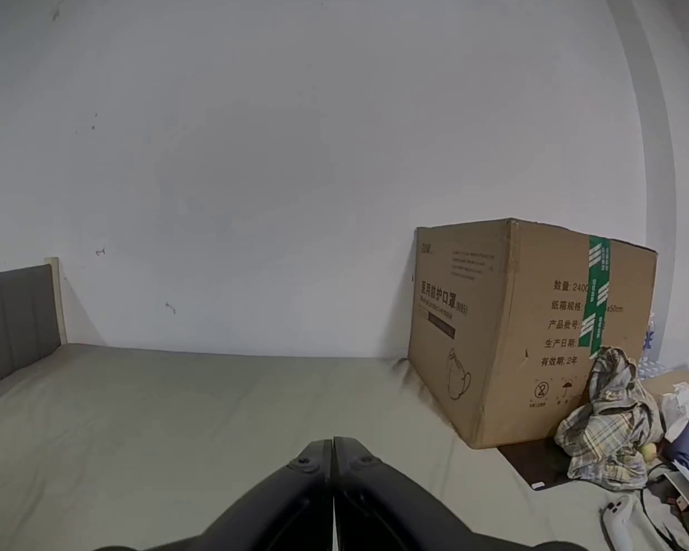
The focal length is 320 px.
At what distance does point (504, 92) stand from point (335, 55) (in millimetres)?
718

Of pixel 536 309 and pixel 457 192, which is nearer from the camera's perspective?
pixel 536 309

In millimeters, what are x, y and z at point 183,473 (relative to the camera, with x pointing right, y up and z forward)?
(-301, -364, 459)

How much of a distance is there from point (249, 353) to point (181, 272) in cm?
41.0

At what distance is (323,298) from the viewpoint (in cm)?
115.6

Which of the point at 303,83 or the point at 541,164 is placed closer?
the point at 303,83

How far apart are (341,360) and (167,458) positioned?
2.379 ft

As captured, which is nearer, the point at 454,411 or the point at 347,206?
the point at 454,411

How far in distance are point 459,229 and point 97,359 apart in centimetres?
130.0

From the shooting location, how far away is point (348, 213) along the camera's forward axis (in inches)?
44.52

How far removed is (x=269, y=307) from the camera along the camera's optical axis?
3.742ft

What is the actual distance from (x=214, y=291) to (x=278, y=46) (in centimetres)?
99.8

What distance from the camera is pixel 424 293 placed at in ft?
3.441

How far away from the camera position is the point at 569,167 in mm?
1174

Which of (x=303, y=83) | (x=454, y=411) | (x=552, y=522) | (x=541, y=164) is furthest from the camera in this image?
(x=541, y=164)

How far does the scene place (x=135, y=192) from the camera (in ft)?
3.438

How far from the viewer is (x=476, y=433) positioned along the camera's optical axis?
23.67 inches

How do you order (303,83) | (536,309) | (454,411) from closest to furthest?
1. (536,309)
2. (454,411)
3. (303,83)

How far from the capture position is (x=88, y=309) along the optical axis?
107.2 centimetres

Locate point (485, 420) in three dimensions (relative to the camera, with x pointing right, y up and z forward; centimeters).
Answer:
(30.8, -30.9, 59.3)

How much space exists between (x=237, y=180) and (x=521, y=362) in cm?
105.1

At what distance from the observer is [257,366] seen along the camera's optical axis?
3.359 feet

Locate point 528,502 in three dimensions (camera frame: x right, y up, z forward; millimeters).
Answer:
(340, -400, 407)
